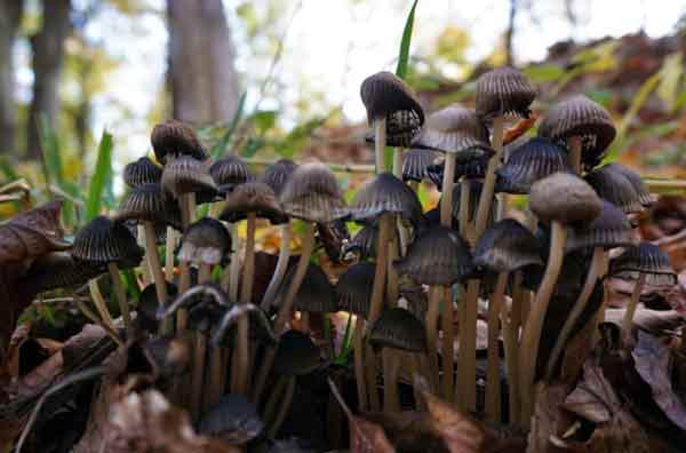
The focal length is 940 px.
<question>What does the dark brown cap at x=437, y=257 measure across?
[A] 0.02 m
[B] 0.01 m</question>
<answer>A</answer>
<question>what length is the mushroom cap at x=455, y=134
[A] 0.04 m
[B] 0.02 m</question>
<answer>B</answer>
<question>Measure the mushroom stem at x=537, y=322 for me, longest side.
[A] 0.25 m
[B] 0.52 m
[C] 0.13 m
[D] 0.06 m</question>
<answer>D</answer>
